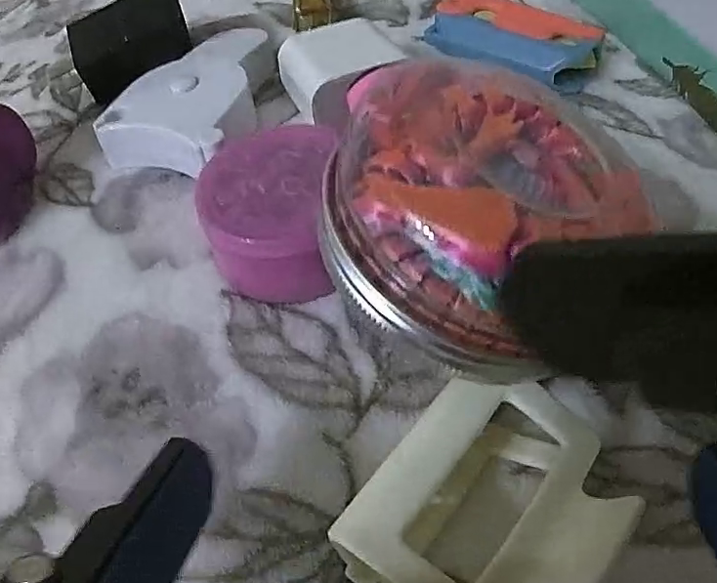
Between the purple tin near (269, 220) and the cream hair clip near (488, 524), the greater distance from the camera belongs to the purple tin.
Of the two, the spot at (494, 161) and the spot at (678, 72), the one nearest the camera is the spot at (494, 161).
Along the camera's viewing axis, the spot at (35, 485) is 137 millimetres out.
From where the picture was taken, the spot at (588, 151) is about 114 millimetres away.
Taking depth into account, the cream hair clip near (488, 524) and the purple tin near (269, 220) are 91 millimetres apart.
The spot at (569, 171) sits 109 millimetres from the camera.
Along the camera's viewing axis, the spot at (557, 228) is 100 millimetres out.
The picture puts the spot at (680, 540) at a depth of 114 millimetres.
